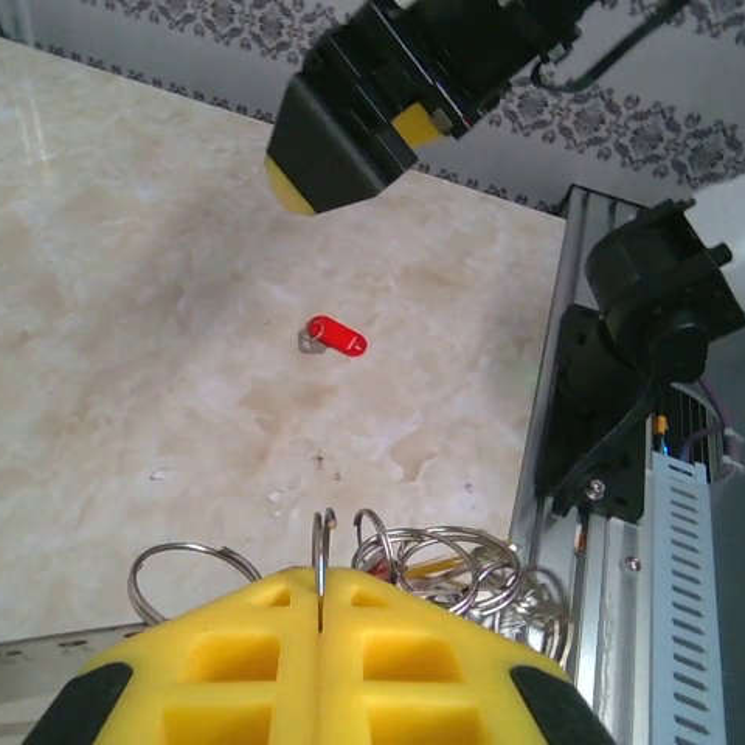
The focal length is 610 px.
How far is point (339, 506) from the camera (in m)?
0.380
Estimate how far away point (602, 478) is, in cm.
40.6
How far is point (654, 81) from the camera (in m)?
0.575
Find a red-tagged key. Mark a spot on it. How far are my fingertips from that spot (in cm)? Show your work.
Where the fingertips would meet: at (321, 600), depth ≈ 9.4 cm
Red-tagged key: at (323, 329), depth ≈ 46.7 cm
Ahead = object depth - fingertip depth = 46.7 - 9.4 = 37.3 cm
Right of the fingertips ≈ 0.5 cm
Down from the fingertips ≈ -7.1 cm
Total distance = √(ahead² + right² + down²) = √(37.3² + 0.5² + (-7.1)²) = 38.0 cm
